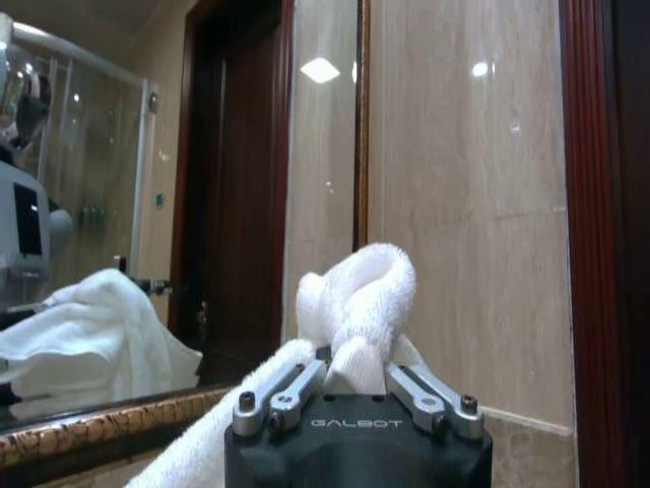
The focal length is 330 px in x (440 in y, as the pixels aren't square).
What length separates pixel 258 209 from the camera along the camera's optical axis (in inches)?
52.31

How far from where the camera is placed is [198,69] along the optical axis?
1641 mm

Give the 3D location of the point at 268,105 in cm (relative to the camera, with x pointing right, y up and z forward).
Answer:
(-24.0, 43.8, 132.5)

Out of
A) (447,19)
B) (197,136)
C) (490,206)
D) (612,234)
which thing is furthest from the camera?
(197,136)

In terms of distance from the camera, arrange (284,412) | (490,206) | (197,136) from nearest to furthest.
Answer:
(284,412) < (490,206) < (197,136)

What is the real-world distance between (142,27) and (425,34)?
2.080m

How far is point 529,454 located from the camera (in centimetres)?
58.5

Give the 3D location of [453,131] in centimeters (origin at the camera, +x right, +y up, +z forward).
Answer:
(28.9, 20.5, 75.8)

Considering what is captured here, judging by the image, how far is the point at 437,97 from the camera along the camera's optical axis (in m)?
0.793

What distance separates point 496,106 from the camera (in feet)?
2.298

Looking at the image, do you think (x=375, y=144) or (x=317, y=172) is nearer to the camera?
(x=375, y=144)

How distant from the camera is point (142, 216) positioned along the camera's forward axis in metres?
1.891

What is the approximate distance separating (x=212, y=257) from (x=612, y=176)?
56.17 inches

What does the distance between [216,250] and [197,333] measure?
0.998ft

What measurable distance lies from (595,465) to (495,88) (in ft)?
1.808

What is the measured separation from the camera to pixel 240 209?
4.696 ft

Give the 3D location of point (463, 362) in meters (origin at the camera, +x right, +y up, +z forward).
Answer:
(0.284, -0.176, 0.691)

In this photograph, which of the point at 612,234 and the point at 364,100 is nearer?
the point at 612,234

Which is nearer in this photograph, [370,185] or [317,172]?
[370,185]

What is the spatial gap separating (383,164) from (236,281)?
805 mm

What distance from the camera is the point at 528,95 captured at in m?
0.661

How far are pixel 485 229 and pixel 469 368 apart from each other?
8.67 inches

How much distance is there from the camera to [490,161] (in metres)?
0.698
